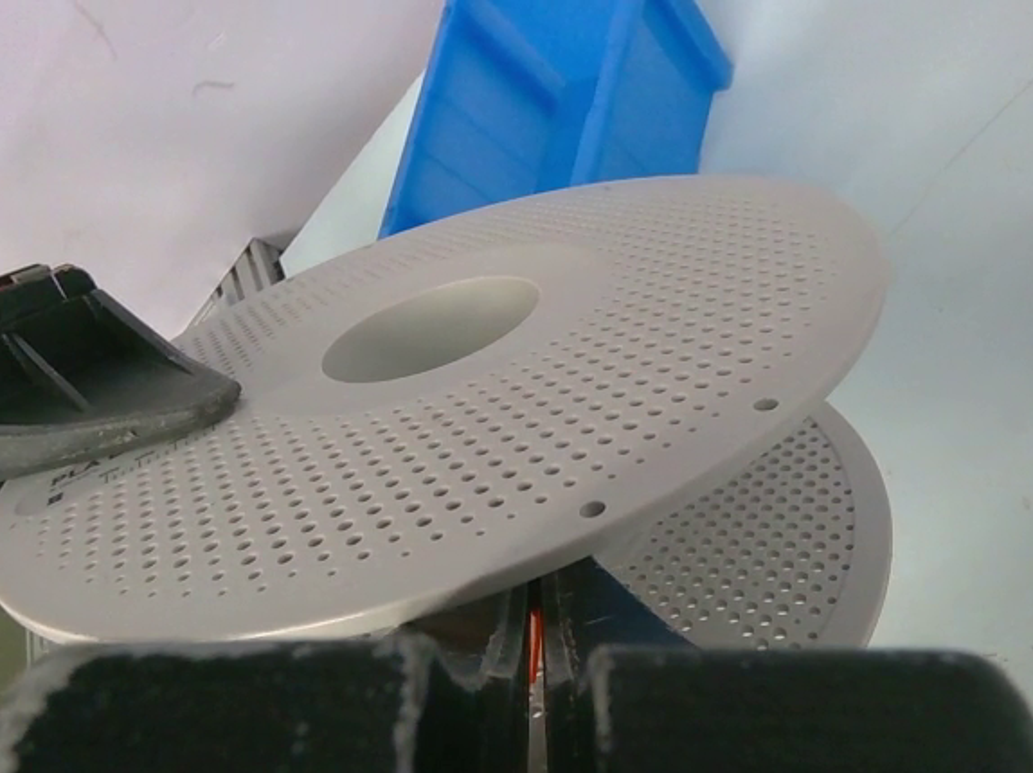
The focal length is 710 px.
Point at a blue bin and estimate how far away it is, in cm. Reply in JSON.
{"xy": [546, 94], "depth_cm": 50.2}
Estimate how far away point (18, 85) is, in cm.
56.6
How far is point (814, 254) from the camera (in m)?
0.135
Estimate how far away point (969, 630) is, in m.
0.298
